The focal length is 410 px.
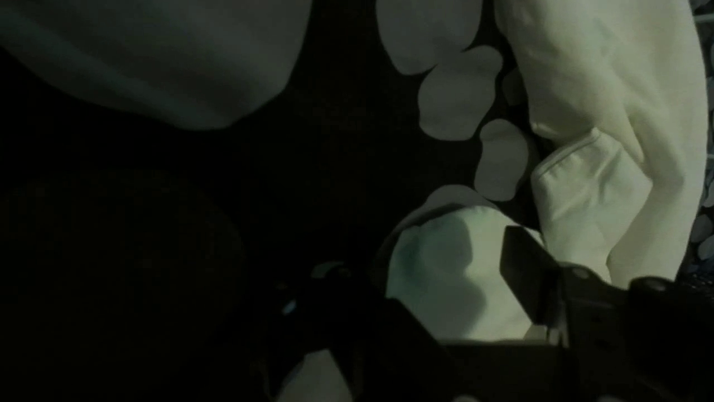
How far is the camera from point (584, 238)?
0.220 meters

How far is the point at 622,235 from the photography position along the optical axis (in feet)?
0.783

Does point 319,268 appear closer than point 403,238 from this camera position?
Yes

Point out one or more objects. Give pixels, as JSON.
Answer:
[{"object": "pillowcase", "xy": [496, 284]}]

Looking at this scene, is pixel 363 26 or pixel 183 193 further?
pixel 363 26

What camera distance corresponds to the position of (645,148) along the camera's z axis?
22.4 cm

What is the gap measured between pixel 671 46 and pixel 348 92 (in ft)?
0.658

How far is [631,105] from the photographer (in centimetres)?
21.1

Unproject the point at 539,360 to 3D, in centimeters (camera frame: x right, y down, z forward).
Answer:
(3.9, 3.5, 9.0)

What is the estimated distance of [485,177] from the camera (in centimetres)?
22.1

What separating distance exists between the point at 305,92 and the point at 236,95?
0.025 m

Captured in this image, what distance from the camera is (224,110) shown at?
0.126 meters

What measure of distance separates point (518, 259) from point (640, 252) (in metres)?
0.147

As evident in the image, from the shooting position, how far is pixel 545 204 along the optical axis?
226mm

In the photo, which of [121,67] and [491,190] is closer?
[121,67]

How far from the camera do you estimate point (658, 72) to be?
235mm

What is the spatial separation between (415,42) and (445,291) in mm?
104

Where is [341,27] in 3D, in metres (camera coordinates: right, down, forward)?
(-0.006, -0.062, 0.144)
